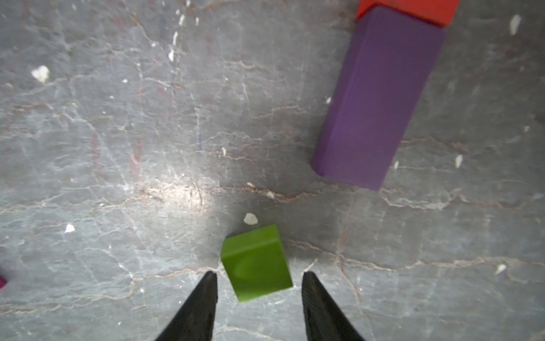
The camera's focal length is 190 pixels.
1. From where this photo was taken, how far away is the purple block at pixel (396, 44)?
0.069 m
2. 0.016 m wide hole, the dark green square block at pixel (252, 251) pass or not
no
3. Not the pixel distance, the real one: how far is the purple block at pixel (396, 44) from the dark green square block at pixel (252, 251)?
0.099 m
